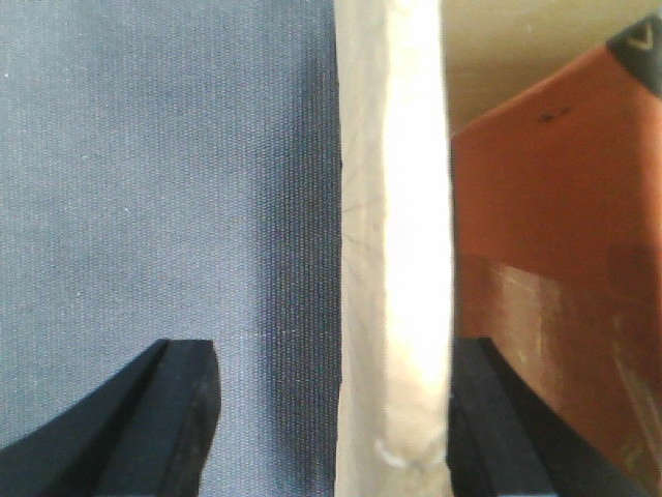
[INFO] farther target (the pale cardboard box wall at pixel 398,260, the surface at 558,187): The surface at 558,187.
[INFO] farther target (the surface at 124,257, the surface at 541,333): The surface at 124,257.
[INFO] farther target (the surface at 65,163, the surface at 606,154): The surface at 65,163.
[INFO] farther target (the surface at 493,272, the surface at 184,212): The surface at 184,212.
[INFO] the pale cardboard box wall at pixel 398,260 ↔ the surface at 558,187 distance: 0.077m.
